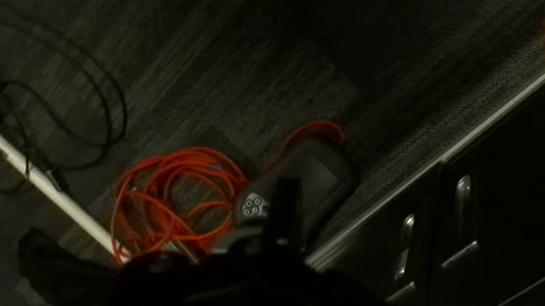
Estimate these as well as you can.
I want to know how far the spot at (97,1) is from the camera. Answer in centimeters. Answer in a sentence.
The camera is separated from the spot at (97,1) by 113.4 centimeters.
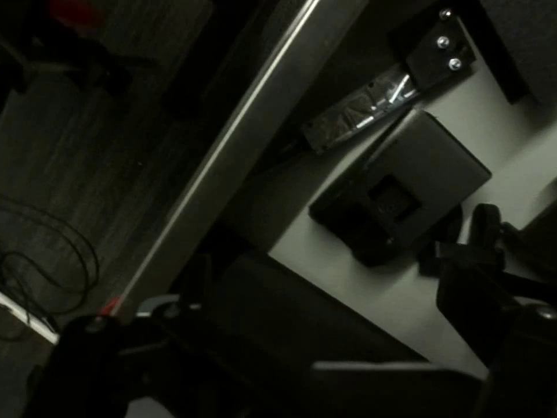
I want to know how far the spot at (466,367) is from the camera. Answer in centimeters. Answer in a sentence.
The camera is separated from the spot at (466,367) by 29.3 centimeters.
